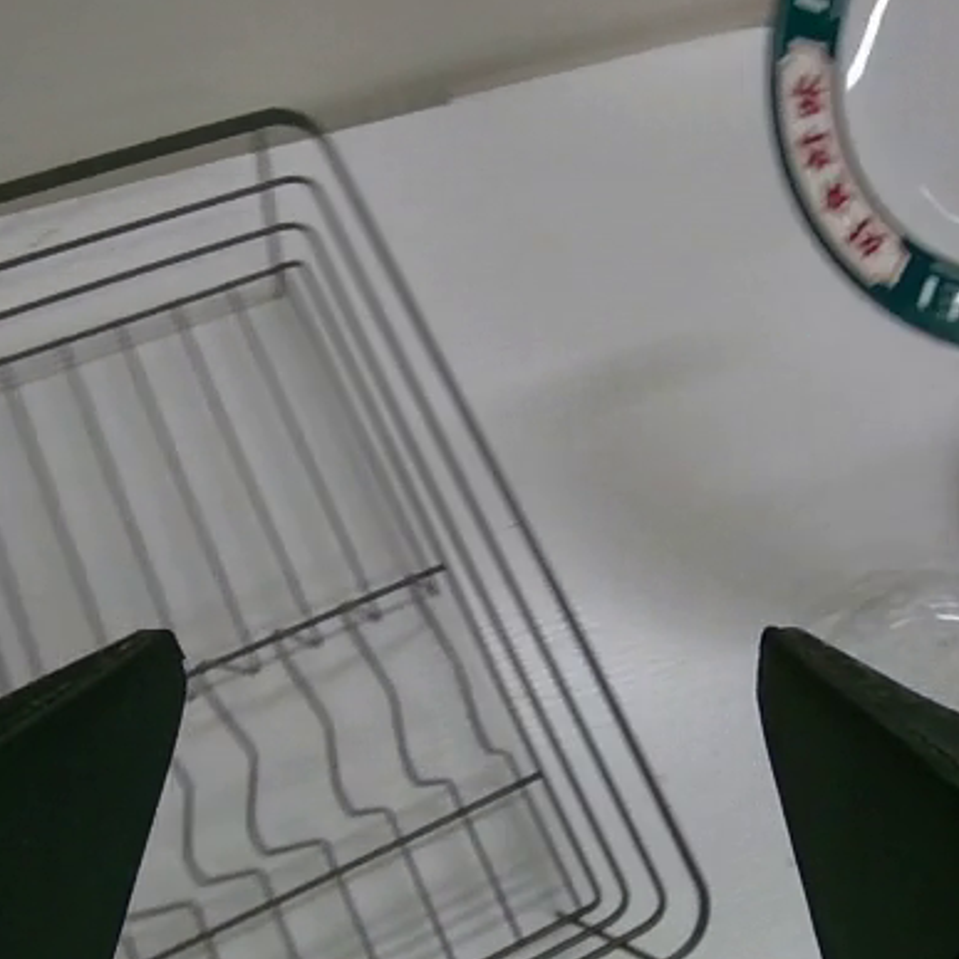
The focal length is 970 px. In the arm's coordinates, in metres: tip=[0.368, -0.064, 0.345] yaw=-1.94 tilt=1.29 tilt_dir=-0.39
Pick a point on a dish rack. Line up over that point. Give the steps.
Dish rack: pixel (110, 395)
Where the gripper would land: (437, 852)
Gap right in the picture ≈ -0.176 m
Gap up in the picture ≈ 0.225 m
Picture right, in the arm's axes = (cos(yaw), sin(yaw)) = (cos(-1.94), sin(-1.94)) = (-0.361, -0.933)
Picture up, in the arm's axes = (-sin(yaw), cos(yaw)) = (0.933, -0.361)
Move = gap right × picture right + gap up × picture up = -0.176 × (-0.361, -0.933) + 0.225 × (0.933, -0.361) = (0.273, 0.083) m
Target = tip + move = (0.368, -0.064) + (0.273, 0.083) = (0.641, 0.019) m
Length of the move = √(0.273² + 0.083²) = 0.285 m
Lined up before moving (within 0.02 m)? 0.285 ≥ 0.02, so no
